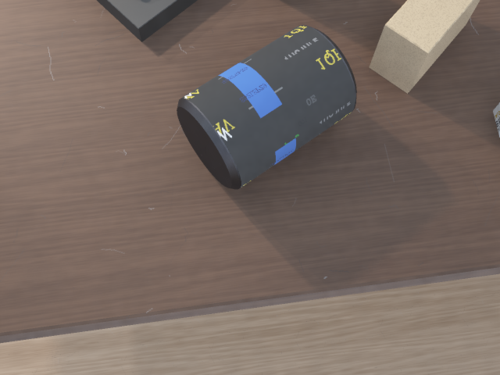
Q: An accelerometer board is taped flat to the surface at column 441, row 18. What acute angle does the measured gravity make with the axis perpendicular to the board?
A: 0°
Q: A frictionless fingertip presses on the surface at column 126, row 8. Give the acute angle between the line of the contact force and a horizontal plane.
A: 90°
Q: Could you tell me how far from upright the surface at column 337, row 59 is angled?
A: 69°
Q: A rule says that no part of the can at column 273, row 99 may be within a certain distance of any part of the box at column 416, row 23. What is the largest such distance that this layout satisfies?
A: 0.05 m
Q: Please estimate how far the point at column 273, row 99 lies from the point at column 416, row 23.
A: 0.13 m
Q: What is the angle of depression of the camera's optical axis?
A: 68°
